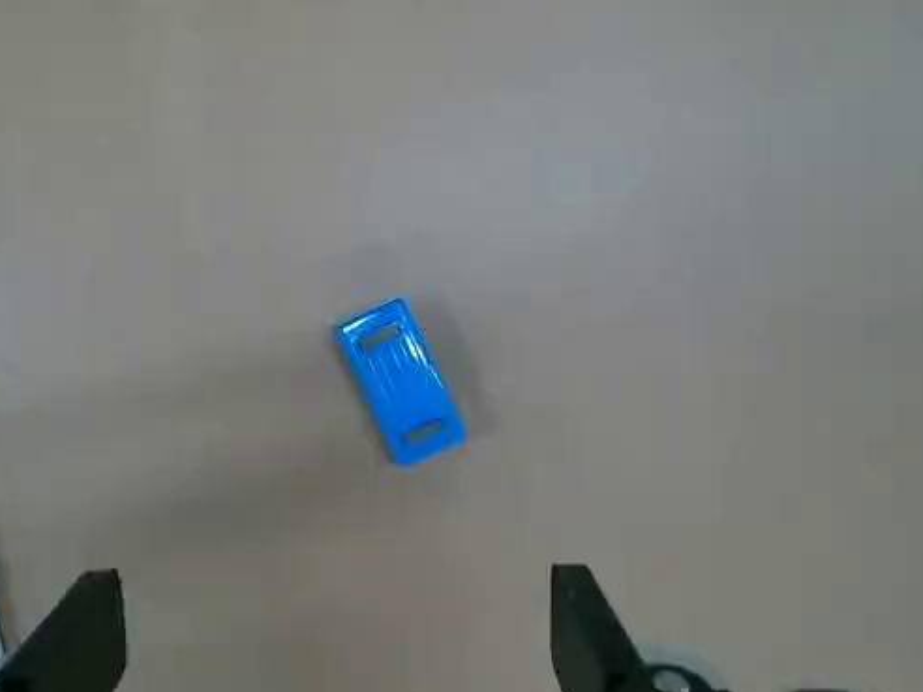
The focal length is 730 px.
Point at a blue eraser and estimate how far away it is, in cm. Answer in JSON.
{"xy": [383, 342], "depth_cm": 48.9}
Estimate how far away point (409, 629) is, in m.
0.537
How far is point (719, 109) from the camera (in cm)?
50.0
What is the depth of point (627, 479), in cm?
52.1
